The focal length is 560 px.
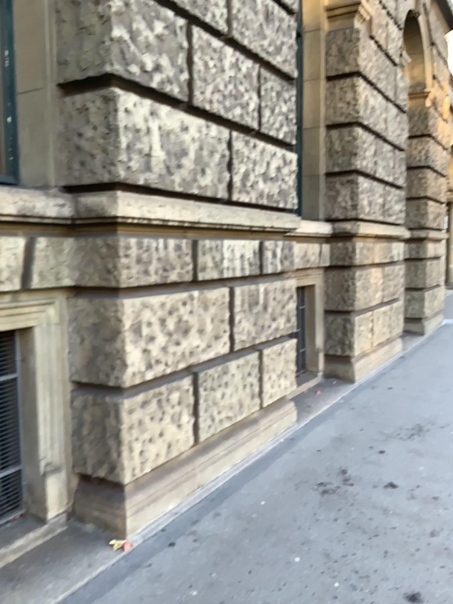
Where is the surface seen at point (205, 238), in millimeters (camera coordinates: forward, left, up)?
(3502, 133, 396)

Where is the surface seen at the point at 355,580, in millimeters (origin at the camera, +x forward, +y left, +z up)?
(2574, -586, -1269)

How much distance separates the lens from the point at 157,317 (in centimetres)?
307

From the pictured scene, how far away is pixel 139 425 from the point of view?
3003mm

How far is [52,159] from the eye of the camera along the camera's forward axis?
9.56 ft

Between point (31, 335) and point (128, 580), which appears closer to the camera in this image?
point (128, 580)

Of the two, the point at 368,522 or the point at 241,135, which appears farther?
the point at 241,135

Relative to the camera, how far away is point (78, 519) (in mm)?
2969

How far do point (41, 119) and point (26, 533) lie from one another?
2076mm

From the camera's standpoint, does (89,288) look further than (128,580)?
Yes

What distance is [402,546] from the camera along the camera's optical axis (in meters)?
2.87

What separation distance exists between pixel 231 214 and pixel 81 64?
52.4 inches

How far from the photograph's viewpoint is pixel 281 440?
4.35 metres

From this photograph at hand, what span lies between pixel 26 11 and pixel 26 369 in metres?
1.83

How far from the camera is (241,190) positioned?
12.6 ft

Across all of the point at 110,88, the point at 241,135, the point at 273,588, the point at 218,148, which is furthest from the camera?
the point at 241,135

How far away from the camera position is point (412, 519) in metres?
3.14

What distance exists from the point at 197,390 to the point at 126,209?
123 cm

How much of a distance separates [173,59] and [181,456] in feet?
7.50

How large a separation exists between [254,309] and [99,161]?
172 cm

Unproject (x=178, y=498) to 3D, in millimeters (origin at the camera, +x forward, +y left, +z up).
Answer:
(3290, 279, -1148)

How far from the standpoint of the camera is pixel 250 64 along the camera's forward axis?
12.8 ft

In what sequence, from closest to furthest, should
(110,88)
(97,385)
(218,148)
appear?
(110,88) → (97,385) → (218,148)
